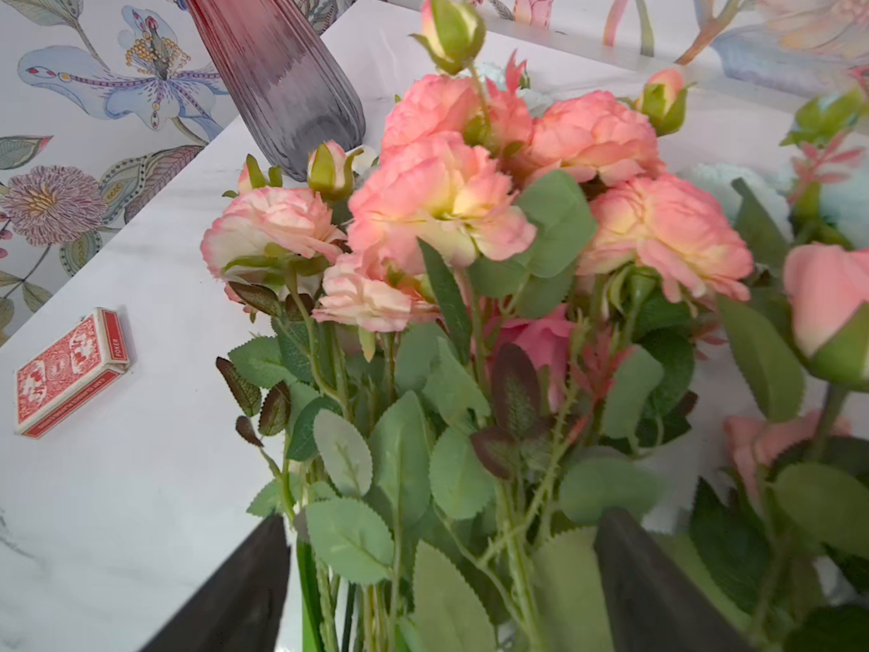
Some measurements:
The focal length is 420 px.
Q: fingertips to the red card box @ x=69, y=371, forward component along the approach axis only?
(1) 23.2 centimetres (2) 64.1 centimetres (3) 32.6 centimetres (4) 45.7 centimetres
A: 1
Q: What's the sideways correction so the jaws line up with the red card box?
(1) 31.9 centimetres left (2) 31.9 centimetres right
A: 1
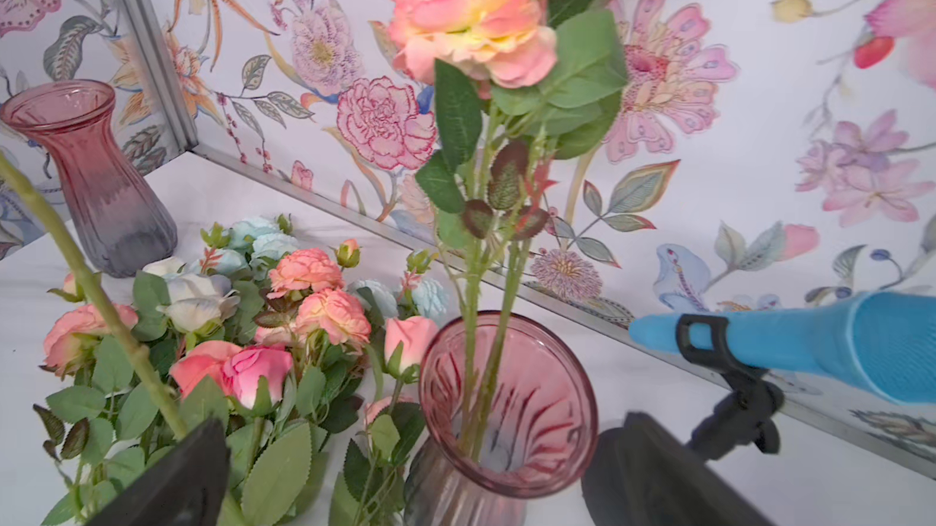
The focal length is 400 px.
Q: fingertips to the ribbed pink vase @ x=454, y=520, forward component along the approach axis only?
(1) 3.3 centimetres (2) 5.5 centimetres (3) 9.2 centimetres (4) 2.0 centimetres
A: 3
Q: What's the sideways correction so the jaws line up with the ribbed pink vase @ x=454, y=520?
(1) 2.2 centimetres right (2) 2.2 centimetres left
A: 1
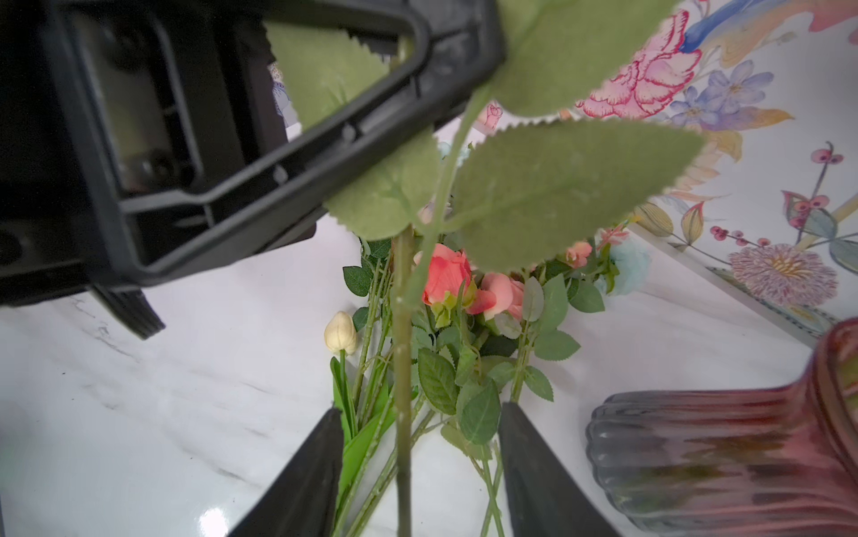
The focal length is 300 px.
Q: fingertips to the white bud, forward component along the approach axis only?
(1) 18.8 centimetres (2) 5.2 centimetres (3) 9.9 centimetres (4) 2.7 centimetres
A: 1
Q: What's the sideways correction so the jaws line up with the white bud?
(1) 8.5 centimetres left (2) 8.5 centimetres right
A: 1
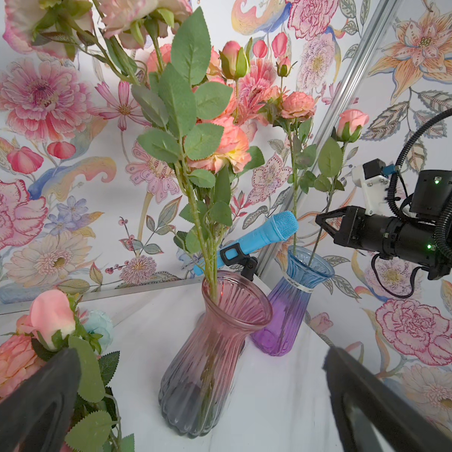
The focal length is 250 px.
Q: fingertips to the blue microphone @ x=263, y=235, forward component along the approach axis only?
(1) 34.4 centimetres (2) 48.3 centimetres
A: 1
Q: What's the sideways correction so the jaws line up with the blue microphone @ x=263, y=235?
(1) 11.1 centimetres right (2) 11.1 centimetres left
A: 1
